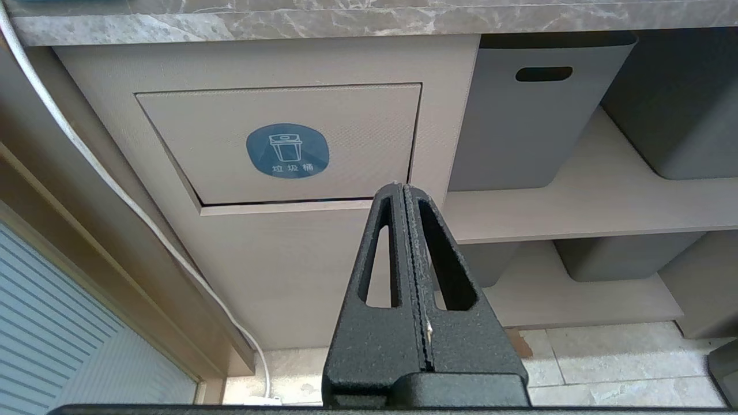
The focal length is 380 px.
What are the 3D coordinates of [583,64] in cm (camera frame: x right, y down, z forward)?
(29.2, -19.9, 51.1)

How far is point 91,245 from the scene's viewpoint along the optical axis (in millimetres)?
484

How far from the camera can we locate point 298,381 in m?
0.929

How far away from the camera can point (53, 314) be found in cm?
43.9

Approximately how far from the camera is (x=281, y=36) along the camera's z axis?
0.316 meters

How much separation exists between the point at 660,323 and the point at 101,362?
126.8cm

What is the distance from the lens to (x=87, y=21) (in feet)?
0.969

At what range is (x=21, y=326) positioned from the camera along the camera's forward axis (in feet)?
1.309

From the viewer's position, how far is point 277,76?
38.4 cm

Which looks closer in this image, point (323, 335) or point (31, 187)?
point (31, 187)

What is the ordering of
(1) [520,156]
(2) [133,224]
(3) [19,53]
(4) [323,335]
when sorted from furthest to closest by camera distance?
(4) [323,335] → (1) [520,156] → (2) [133,224] → (3) [19,53]

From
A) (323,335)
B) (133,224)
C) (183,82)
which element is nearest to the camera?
(183,82)

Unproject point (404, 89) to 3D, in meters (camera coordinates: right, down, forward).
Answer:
(0.039, -0.131, 0.408)

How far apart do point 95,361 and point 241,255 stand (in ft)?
0.783

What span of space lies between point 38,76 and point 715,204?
102.5 cm

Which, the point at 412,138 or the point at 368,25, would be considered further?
the point at 412,138

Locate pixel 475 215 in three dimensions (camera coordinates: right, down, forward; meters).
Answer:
(0.196, 0.009, 0.693)

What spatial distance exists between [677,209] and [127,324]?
97.5 cm

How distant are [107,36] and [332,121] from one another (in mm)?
220

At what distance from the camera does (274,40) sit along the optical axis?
13.95 inches

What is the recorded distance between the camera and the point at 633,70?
31.17 inches

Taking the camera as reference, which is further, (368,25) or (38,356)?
(38,356)

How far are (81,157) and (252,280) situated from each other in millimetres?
357
